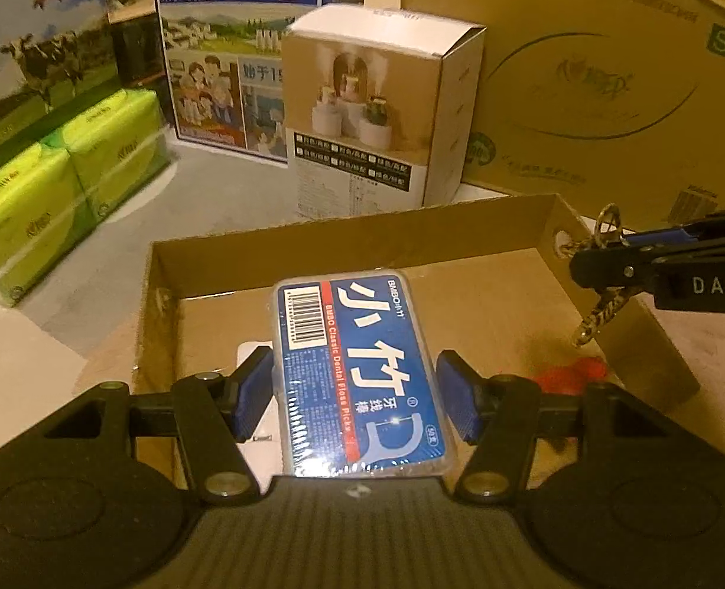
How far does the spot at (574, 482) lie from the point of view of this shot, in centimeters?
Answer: 5.9 cm.
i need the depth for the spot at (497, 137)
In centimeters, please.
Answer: 41.9 cm.
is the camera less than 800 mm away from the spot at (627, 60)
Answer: Yes.
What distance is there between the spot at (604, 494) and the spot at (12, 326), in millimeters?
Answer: 427 mm.
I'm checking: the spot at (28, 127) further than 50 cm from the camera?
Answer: No.
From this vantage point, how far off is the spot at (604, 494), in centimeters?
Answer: 5.5 cm.
